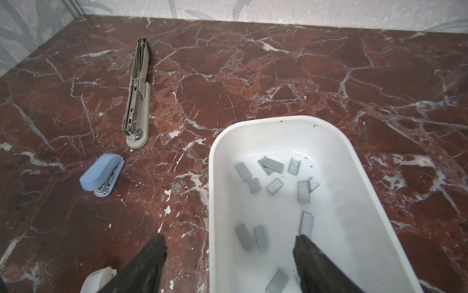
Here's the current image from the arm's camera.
Query: Tell me if the staples is up or down from the white tub @ 278,119 in this photo.
Result: Down
Query: Looking at this image, if the gripper moves 33 centimetres forward, will the fingertips stop short of the white tub @ 278,119?
Result: No
Query: Does a move to the right take the gripper toward the staples?
Result: Yes
Query: To keep away from the white tub @ 278,119, should the gripper head left or head right?
Result: Left
